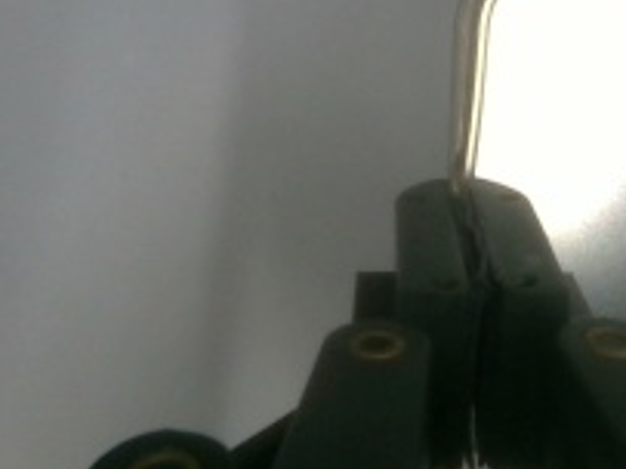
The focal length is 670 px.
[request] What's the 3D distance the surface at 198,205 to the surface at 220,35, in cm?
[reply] 4.7 cm
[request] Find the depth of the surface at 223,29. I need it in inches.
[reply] 7.1 in
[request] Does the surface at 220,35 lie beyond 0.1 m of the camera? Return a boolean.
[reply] true
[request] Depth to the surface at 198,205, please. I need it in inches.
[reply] 6.6 in
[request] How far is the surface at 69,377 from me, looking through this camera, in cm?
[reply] 15.5 cm
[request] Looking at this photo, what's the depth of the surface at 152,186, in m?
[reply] 0.167 m
